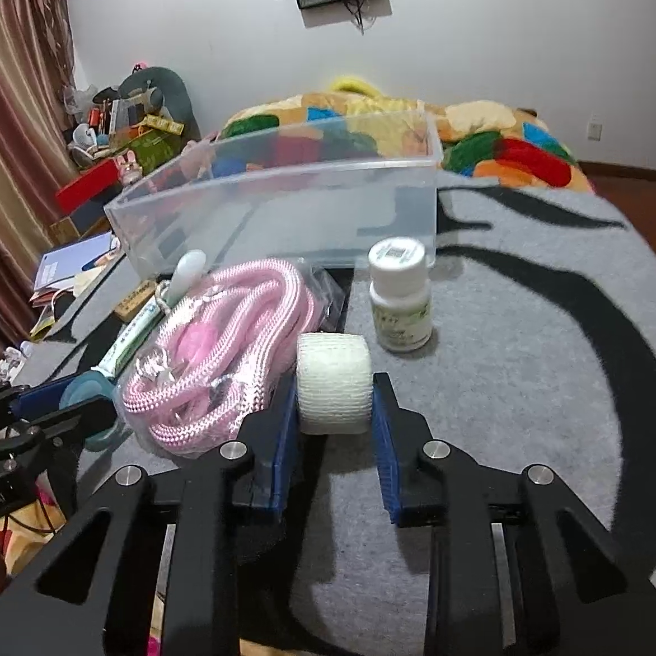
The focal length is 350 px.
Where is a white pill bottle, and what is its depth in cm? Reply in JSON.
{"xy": [399, 295], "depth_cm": 14.6}
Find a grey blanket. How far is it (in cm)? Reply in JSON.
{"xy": [533, 321], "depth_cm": 15.8}
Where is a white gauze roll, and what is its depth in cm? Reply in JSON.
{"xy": [334, 383], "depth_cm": 11.4}
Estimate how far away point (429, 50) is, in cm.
125.2
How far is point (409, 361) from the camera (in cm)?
16.0
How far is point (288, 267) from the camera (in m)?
0.188
